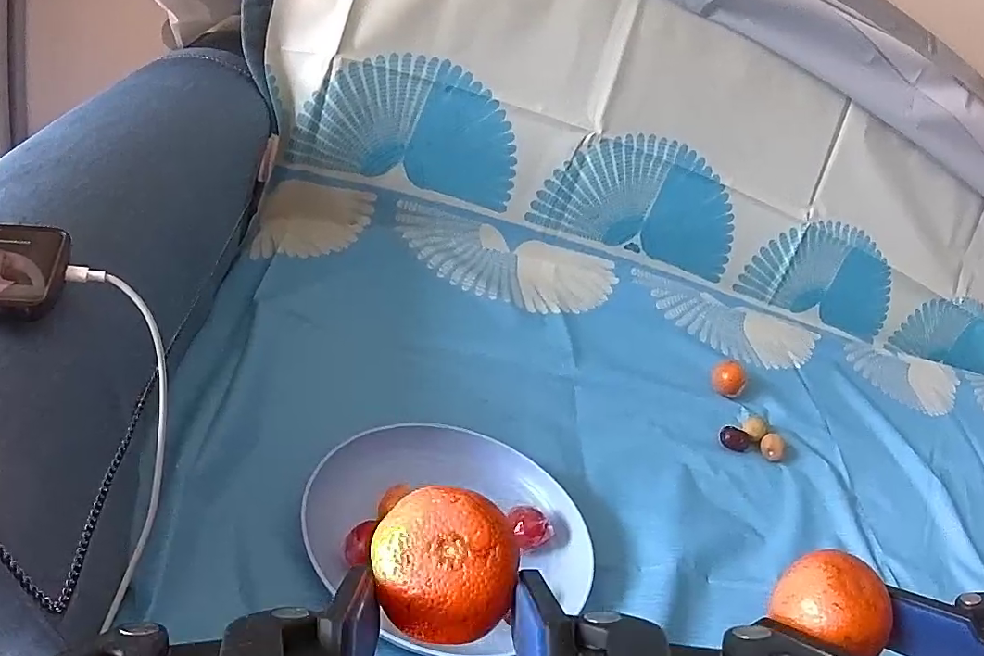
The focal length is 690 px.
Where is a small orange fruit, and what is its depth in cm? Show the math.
Location: (446, 558)
Edges: (444, 486), (444, 643)
Apparent size = 643 − 486 = 157 px
Actual size ≈ 3.4 cm
Depth = focal length × actual size ÷ apparent size = 690 × 3.4 ÷ 157 = 14.9 cm
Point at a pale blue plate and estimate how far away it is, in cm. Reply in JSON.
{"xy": [414, 453], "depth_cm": 50.8}
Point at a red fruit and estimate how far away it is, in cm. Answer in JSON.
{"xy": [538, 524], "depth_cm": 46.6}
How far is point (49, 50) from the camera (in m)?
0.833
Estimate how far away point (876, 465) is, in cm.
67.3
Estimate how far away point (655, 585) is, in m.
0.469
